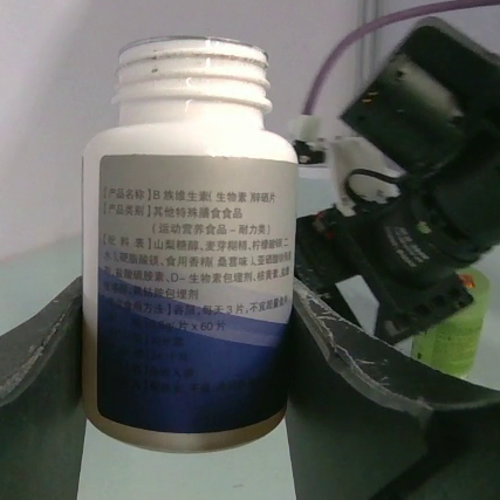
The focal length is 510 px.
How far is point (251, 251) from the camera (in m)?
0.103
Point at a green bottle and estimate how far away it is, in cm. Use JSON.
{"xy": [444, 347], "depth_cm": 40.9}
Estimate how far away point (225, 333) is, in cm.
10.2
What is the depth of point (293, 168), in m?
0.111
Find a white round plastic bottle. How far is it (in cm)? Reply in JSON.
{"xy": [189, 169], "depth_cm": 9.8}
